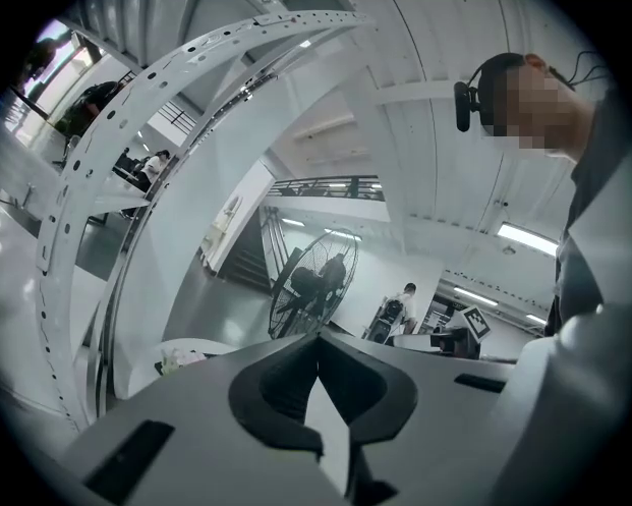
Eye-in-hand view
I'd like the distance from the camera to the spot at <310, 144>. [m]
Approximately 5.40 metres
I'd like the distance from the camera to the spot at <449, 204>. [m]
Approximately 1.73 metres
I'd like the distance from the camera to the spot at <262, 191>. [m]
Approximately 2.56 metres
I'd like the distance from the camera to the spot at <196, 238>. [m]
Approximately 0.54 metres
